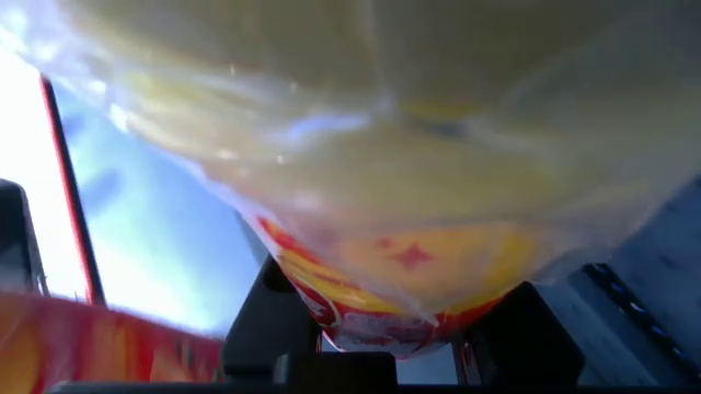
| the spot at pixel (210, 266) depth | 29cm |
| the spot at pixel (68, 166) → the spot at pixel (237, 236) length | 20cm |
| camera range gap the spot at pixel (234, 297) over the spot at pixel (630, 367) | 7cm |
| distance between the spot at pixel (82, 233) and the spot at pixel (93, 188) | 5cm |
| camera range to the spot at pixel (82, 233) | 32cm |
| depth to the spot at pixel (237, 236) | 31cm |
